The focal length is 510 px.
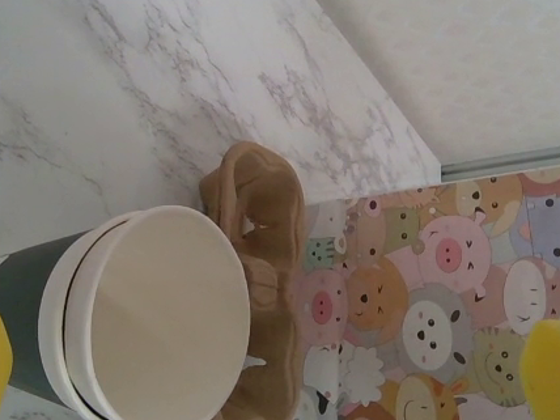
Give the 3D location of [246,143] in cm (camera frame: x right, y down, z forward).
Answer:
(-2.5, -5.1, 38.5)

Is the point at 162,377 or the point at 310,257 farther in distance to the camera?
the point at 310,257

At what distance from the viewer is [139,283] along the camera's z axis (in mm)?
206

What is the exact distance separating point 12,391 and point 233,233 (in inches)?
7.72

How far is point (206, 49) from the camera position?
42.9 cm

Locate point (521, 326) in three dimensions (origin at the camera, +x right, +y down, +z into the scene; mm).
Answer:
(166, 80, 362)

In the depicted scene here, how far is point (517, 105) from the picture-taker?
0.807 metres

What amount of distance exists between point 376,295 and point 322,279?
57mm

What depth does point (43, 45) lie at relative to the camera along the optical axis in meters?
0.300

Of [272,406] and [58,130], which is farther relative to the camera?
[272,406]

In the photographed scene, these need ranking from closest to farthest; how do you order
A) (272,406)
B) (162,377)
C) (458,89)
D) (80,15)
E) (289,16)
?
(162,377), (80,15), (272,406), (289,16), (458,89)

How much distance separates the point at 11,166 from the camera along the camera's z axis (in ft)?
0.908

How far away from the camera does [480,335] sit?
1.235 feet

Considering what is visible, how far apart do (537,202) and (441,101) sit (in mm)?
482

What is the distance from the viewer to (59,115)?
305 mm

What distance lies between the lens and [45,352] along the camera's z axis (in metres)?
0.179

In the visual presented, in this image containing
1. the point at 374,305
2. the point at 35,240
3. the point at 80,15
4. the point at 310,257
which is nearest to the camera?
the point at 35,240

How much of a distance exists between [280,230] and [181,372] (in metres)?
0.225

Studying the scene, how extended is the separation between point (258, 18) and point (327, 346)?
320 millimetres

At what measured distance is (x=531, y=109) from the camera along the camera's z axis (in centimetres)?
81.3

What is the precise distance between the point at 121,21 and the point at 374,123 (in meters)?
0.444

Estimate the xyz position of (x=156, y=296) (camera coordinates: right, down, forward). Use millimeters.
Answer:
(-51, 35, 211)

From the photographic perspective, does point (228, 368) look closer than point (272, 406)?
Yes
